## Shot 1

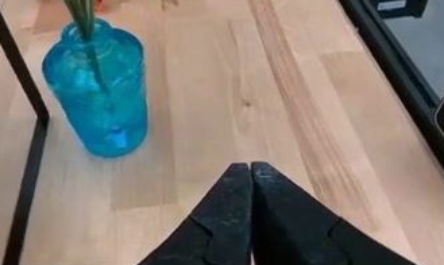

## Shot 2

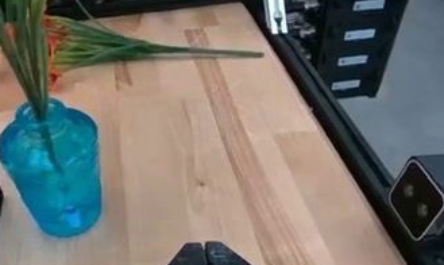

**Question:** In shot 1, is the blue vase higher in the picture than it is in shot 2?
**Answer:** yes

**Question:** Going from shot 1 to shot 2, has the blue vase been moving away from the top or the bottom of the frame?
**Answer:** the top

